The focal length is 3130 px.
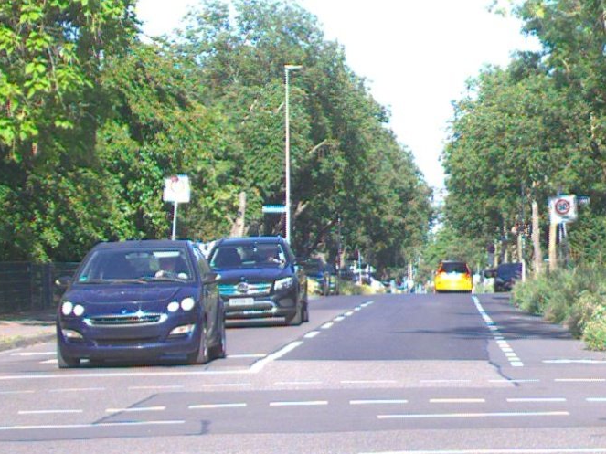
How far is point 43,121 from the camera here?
5197 centimetres

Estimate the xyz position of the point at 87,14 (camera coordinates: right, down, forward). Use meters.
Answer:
(-3.62, -3.55, 52.90)

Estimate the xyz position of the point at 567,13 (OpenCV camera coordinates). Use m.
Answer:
(6.05, -4.87, 71.72)

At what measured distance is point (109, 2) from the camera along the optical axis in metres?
53.7

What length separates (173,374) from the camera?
32040 millimetres

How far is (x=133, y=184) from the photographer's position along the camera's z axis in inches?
2588

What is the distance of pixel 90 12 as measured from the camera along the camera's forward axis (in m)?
52.9

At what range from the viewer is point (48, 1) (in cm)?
5189

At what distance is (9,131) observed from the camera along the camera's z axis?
170 feet

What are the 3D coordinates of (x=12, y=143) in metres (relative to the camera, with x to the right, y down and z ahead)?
(-5.50, -1.57, 59.85)

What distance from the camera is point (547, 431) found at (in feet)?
73.7

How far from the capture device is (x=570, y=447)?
68.6ft
